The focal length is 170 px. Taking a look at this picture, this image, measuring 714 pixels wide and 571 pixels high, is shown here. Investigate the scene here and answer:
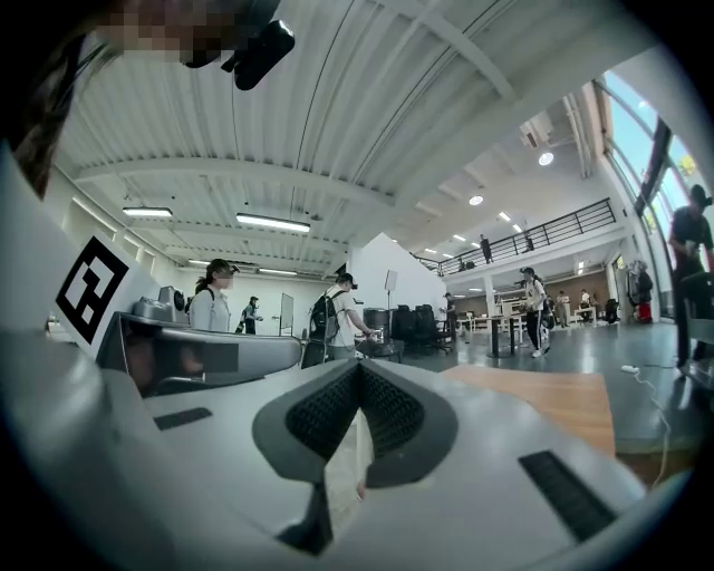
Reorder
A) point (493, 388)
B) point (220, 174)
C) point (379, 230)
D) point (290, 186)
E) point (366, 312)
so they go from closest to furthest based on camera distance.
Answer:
point (493, 388), point (220, 174), point (290, 186), point (379, 230), point (366, 312)

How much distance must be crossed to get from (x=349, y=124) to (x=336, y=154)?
42.1cm

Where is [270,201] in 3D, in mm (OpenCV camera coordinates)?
(-1488, -1266, 2442)

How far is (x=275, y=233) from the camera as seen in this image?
11.314ft

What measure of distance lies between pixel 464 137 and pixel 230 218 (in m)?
3.985

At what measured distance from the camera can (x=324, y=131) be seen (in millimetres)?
1374

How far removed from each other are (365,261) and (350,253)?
0.397m

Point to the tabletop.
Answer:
[552, 407]

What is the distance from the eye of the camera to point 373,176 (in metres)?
2.030

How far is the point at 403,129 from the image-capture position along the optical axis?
53.02 inches

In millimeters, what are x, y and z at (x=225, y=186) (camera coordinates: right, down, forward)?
(-2033, -1376, 1946)

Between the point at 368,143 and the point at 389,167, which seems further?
the point at 389,167

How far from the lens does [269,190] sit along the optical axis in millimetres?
2180

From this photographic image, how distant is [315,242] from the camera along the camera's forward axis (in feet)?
12.366

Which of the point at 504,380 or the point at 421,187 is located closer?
the point at 504,380

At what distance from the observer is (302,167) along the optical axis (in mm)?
1852

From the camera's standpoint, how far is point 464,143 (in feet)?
4.132

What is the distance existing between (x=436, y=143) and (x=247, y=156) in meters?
2.205
